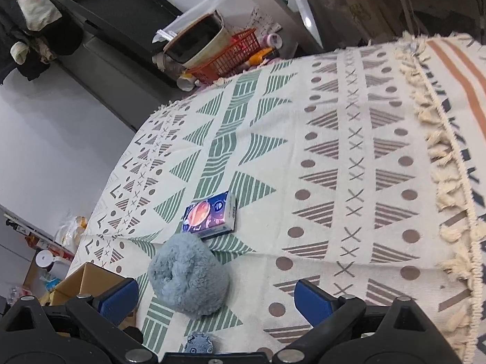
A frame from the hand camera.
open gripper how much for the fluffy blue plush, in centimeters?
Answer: I'd estimate 8.8 cm.
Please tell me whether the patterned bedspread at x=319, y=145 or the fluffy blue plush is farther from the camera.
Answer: I think the patterned bedspread.
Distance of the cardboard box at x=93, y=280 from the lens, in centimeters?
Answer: The depth is 31.8 cm.
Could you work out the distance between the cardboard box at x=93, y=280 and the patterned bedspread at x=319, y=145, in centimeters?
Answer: Just about 34.1 cm.
